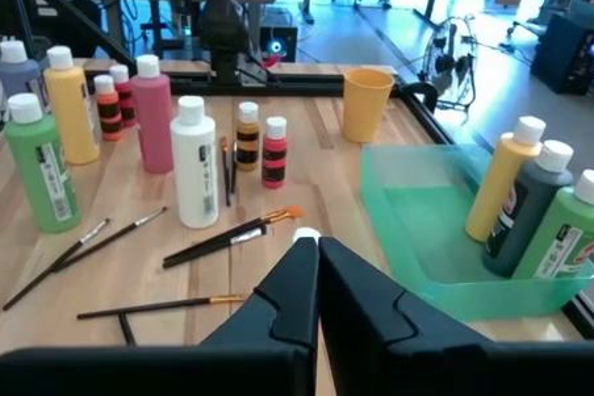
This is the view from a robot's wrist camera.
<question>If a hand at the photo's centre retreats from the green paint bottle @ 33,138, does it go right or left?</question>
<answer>Right.</answer>
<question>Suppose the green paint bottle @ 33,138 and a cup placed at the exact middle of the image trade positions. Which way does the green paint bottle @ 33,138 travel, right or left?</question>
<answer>Right.</answer>
